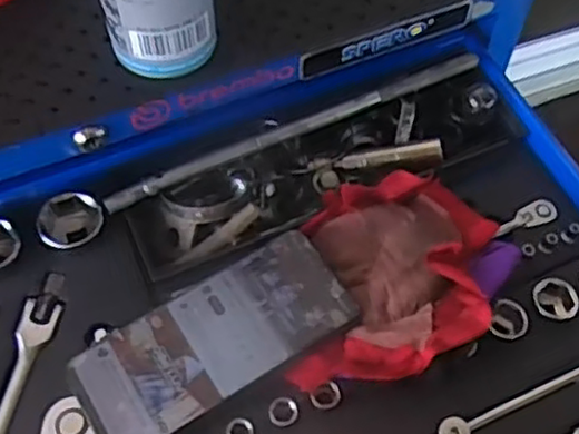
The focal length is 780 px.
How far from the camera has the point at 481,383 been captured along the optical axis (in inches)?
17.80

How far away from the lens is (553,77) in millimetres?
1851

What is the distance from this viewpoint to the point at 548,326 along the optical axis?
1.547ft

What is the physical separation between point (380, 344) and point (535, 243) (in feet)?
0.462

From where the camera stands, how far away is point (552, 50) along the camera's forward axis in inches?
77.74

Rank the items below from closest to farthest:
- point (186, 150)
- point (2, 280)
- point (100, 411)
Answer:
point (100, 411), point (2, 280), point (186, 150)

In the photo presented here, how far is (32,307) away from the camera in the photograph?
0.481 m

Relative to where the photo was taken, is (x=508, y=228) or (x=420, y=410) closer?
(x=420, y=410)

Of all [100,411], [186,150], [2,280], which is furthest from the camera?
[186,150]

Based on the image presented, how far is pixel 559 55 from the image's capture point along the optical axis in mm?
1932

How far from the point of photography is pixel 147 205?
1.692 ft

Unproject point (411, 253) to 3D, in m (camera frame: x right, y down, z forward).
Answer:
(0.077, 0.023, 0.489)

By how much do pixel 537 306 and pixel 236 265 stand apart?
0.610 ft

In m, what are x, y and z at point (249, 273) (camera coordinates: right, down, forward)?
(-0.024, 0.034, 0.476)

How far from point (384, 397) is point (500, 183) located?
183mm

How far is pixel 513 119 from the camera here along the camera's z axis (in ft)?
1.818

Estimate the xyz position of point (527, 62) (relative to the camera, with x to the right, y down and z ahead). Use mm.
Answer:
(596, -387, 1944)

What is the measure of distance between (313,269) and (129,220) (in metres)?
0.125

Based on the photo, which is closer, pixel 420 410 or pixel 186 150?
pixel 420 410

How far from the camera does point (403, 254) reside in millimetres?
488

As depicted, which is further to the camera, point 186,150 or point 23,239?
point 186,150

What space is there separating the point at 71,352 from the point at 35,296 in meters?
0.045

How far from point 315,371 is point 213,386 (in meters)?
0.059
